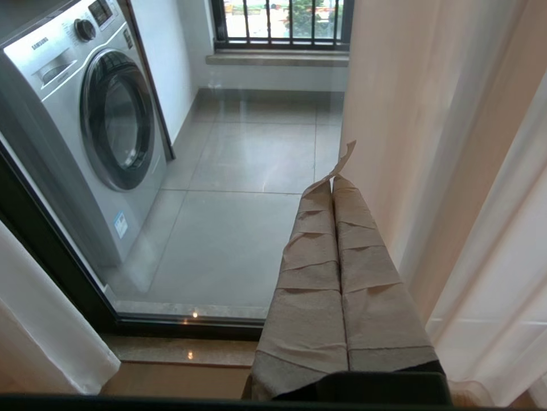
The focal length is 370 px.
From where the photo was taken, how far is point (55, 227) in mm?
884

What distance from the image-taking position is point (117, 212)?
1273 mm

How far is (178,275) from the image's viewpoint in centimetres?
136.6

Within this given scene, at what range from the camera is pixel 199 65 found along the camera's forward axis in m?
1.924

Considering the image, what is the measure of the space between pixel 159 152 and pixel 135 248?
1.317 feet

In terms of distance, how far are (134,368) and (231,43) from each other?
1.526 m

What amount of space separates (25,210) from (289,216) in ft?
2.878

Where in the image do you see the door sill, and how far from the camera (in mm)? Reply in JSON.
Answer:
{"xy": [185, 348], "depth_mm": 1157}

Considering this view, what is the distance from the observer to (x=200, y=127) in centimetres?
188.4

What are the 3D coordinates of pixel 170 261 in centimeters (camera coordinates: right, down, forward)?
(-37.8, 21.0, 140.5)

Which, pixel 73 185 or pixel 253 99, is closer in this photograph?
pixel 73 185

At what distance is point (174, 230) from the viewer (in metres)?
1.492

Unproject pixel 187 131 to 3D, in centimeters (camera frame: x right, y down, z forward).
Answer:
(-41.8, -36.0, 185.3)

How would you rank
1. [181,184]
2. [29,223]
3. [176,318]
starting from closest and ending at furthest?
[29,223] < [176,318] < [181,184]

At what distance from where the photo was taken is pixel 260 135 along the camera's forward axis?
181.4 centimetres

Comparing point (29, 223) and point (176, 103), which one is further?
point (176, 103)

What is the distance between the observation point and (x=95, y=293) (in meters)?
1.051

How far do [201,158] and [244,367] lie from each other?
38.26 inches
